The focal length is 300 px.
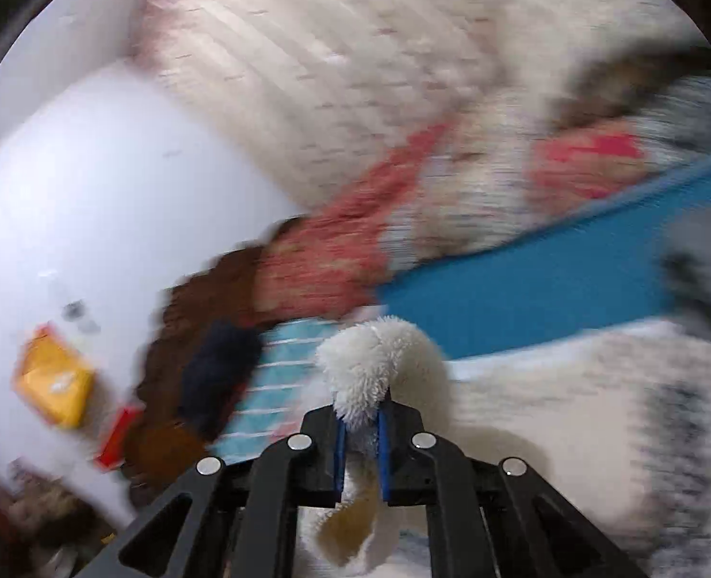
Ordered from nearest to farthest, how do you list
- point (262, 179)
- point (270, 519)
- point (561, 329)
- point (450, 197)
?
point (270, 519), point (561, 329), point (450, 197), point (262, 179)

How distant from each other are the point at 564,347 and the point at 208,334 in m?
1.022

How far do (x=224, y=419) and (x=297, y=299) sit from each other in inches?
20.39

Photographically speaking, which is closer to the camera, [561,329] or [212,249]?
[561,329]

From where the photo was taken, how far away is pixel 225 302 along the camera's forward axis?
124.6 centimetres

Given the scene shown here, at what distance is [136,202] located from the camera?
1.159m

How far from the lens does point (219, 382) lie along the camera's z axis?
2.869 feet

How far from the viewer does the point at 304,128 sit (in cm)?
127.6

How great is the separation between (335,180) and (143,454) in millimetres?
1513

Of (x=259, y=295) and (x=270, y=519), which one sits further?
(x=259, y=295)

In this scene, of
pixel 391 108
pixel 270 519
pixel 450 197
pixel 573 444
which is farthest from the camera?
pixel 391 108

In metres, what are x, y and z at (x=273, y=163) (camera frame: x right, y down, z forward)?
(-0.462, -0.716, 1.514)

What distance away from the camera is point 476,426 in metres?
0.332

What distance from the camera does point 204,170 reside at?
1.385m

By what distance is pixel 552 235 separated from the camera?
439 millimetres

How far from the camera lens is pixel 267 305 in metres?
1.192

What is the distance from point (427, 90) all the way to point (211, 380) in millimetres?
1305

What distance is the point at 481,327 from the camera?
455 mm

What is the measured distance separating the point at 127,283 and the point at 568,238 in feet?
5.220

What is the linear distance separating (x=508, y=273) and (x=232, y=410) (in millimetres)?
918

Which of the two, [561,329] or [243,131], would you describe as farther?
[243,131]

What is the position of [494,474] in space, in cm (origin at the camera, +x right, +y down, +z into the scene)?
(4.0, 5.2, 6.5)

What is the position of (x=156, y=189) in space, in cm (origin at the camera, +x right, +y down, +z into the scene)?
(-104.4, -54.4, 122.7)
